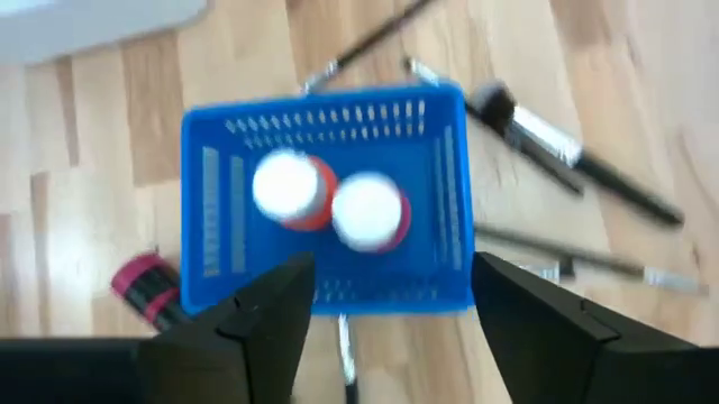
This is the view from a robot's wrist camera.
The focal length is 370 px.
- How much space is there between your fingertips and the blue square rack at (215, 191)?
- 15 cm.
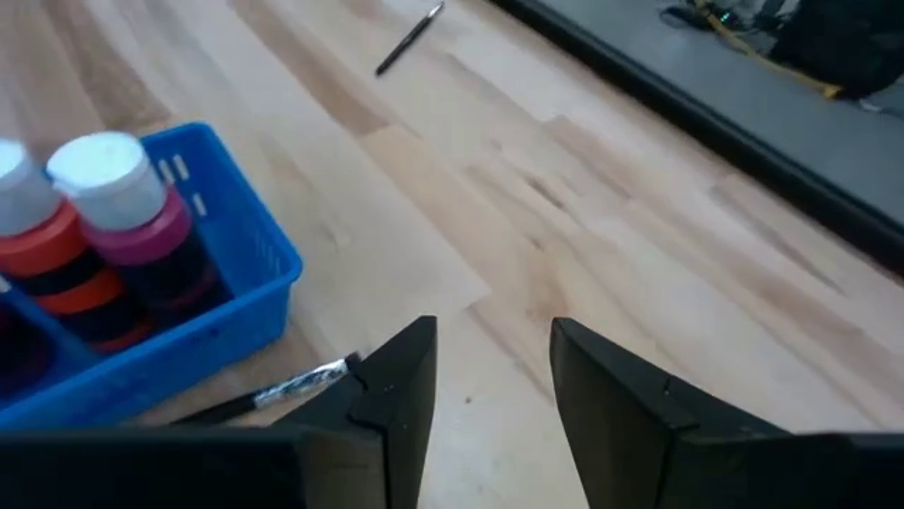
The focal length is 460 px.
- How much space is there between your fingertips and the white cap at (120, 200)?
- 13 cm.
